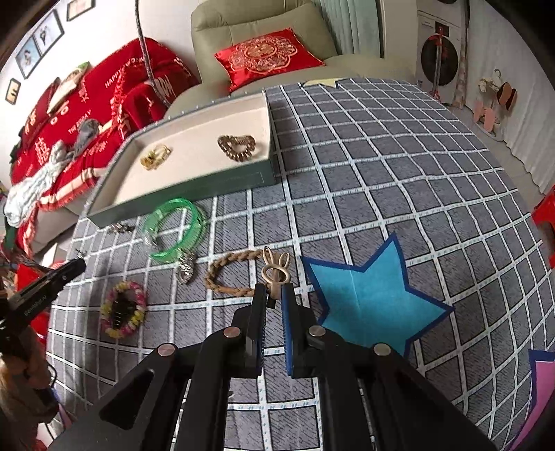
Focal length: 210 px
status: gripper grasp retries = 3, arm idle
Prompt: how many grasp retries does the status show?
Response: 3 retries

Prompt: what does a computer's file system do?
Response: It organizes how files are stored and found on a drive.

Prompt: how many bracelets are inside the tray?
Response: Two bracelets.

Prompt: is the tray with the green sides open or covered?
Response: It's open, with no lid on it.

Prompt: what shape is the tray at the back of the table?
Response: It's rectangular.

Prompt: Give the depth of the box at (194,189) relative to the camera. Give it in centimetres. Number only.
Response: 21.7

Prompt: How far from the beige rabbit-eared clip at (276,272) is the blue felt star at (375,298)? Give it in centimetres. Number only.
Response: 7.8

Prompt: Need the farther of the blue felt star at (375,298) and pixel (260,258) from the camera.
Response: pixel (260,258)

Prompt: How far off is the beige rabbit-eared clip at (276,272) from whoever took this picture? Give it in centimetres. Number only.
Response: 14.1

